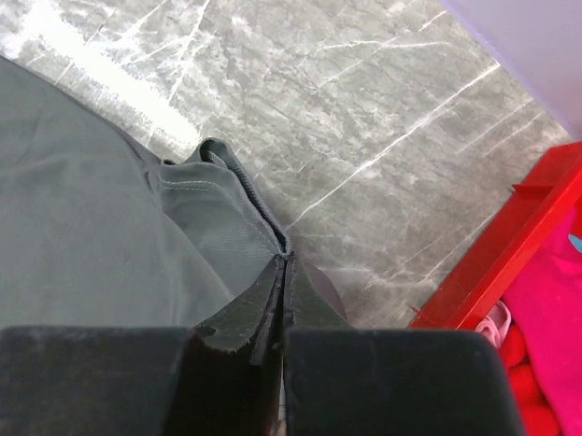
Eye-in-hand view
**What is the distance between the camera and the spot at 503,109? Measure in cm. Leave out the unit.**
32.9

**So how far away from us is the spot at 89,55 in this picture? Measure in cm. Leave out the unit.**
28.0

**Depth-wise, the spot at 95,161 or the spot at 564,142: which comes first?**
spot at 95,161

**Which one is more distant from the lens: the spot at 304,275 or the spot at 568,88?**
spot at 568,88

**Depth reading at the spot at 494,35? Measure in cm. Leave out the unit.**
30.7

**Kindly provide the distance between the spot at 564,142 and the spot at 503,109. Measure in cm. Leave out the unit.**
7.2

